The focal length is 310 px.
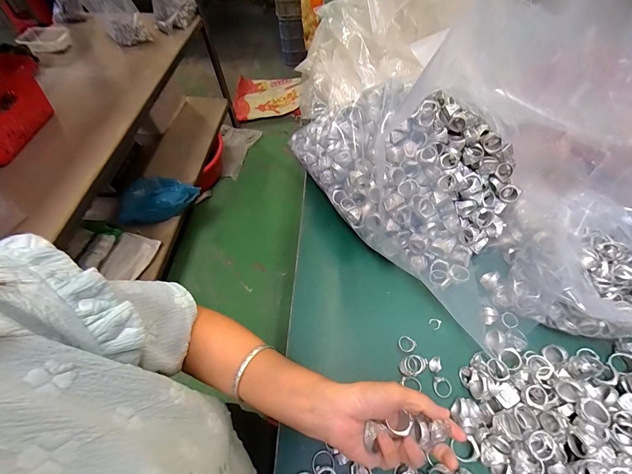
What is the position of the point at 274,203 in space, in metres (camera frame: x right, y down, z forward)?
(-0.198, -0.160, 1.452)

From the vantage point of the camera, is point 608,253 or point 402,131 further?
point 402,131

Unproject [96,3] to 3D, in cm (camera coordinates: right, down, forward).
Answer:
(-81.6, -86.7, 113.9)

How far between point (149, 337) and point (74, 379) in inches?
3.83

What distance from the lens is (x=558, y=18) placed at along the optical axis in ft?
1.856

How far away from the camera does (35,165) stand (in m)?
0.837

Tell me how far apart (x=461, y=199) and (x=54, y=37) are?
1.516 m

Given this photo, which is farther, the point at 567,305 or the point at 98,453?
the point at 567,305

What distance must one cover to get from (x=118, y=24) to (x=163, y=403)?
1.419 m

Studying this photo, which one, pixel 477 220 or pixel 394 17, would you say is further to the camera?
pixel 394 17

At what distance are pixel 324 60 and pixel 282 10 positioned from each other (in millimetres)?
1206

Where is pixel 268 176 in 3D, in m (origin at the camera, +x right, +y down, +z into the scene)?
(-0.233, -0.298, 1.511)

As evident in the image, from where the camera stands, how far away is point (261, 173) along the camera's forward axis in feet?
4.961

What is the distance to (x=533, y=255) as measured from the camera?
41.2 cm

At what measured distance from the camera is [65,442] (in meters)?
0.167

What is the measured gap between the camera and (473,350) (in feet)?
1.282

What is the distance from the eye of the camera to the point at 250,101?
1.728 m

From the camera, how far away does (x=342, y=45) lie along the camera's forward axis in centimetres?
66.9

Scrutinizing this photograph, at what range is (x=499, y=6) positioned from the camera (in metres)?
0.560

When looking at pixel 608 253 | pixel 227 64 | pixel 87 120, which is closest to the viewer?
pixel 608 253

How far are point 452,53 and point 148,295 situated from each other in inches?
22.00

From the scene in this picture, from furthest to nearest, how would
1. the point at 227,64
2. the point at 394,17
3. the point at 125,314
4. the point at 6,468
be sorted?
the point at 227,64, the point at 394,17, the point at 125,314, the point at 6,468

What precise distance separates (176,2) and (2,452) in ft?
4.296
